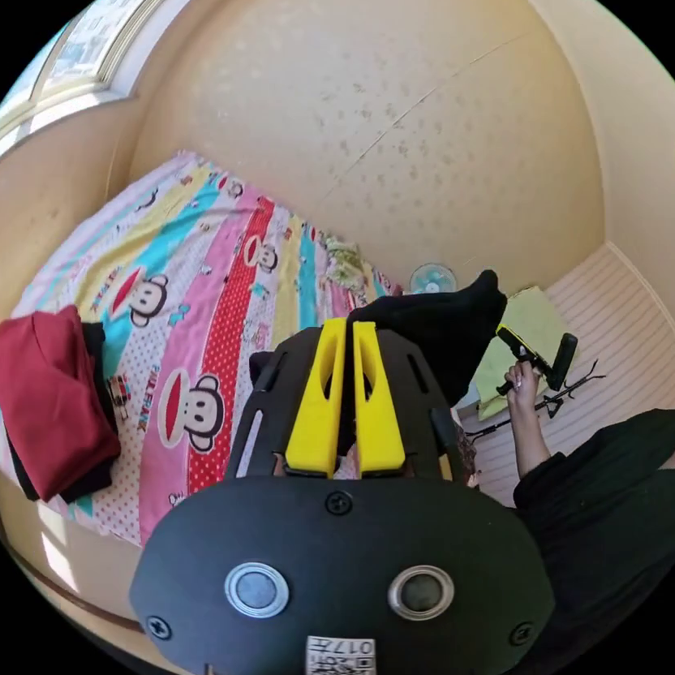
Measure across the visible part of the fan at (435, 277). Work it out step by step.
Real size ≈ 28.6 cm
Endpoints: (411, 279), (455, 277)
Apparent size = √((455 - 411)² + (279 - 277)²) = 44 px
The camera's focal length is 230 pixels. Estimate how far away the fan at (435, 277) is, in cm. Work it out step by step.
Depth = focal length · real size / apparent size = 230 · 28.6 / 44 = 149.5 cm
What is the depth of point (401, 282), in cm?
164.9
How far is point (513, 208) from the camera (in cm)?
121.2
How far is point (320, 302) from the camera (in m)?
0.953
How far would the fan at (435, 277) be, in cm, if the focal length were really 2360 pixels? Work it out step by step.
Depth = focal length · real size / apparent size = 2360 · 28.6 / 44 = 1534.0 cm
